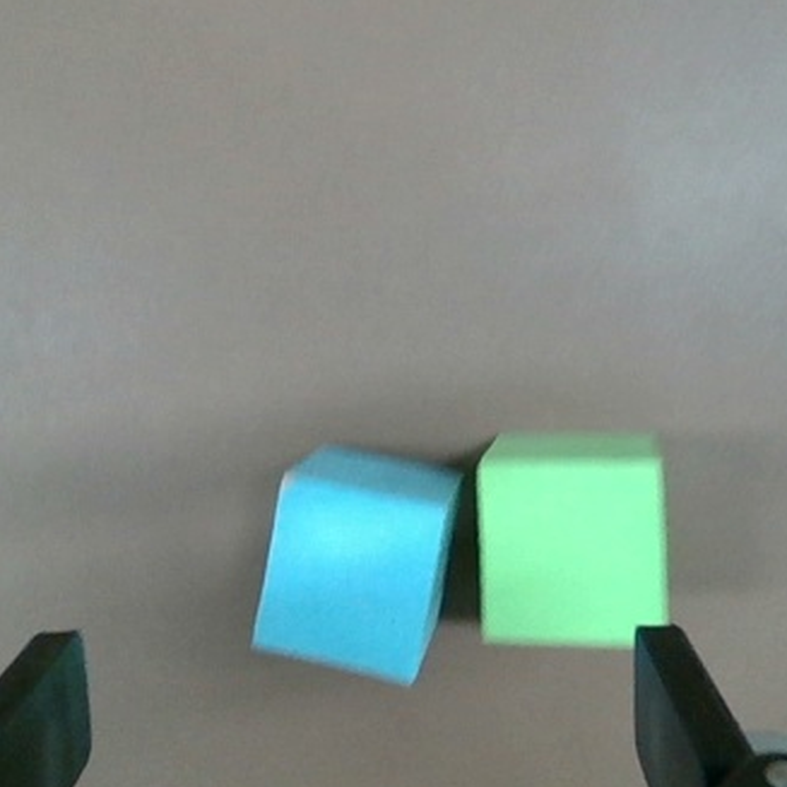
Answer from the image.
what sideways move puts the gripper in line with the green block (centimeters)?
6.0 cm right

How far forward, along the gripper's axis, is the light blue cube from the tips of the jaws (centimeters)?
roughly 14.9 cm

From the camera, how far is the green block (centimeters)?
roughly 30.4 cm

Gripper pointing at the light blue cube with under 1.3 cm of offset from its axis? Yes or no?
no

